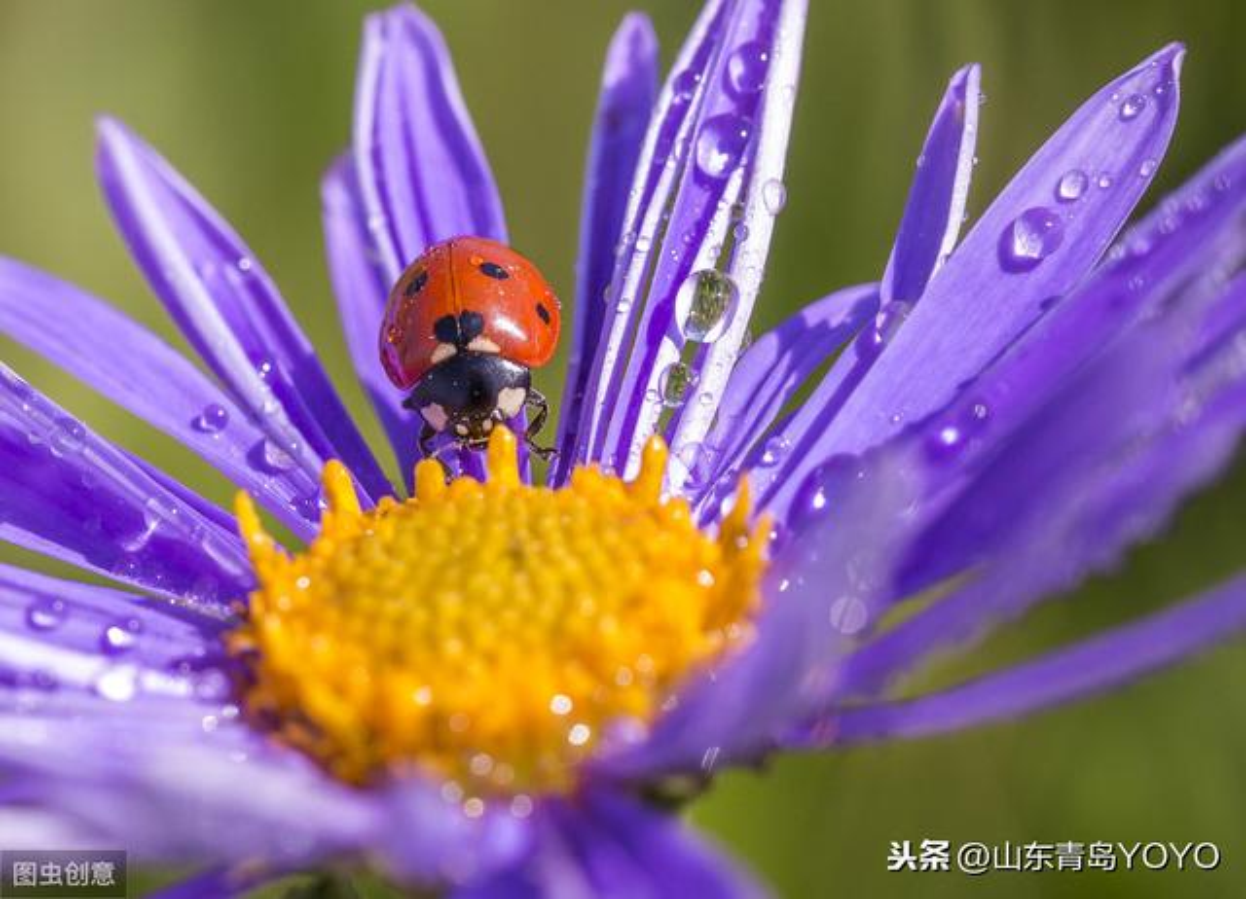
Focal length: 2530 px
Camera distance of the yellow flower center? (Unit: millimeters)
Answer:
74 mm
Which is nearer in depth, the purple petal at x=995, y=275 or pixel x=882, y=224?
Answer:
the purple petal at x=995, y=275
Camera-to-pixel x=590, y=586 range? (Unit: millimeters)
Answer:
76 mm
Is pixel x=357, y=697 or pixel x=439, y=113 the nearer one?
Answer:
pixel x=357, y=697
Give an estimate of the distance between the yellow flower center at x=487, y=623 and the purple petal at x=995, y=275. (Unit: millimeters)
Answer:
21 mm
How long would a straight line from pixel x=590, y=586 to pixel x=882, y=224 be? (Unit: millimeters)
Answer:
37 mm
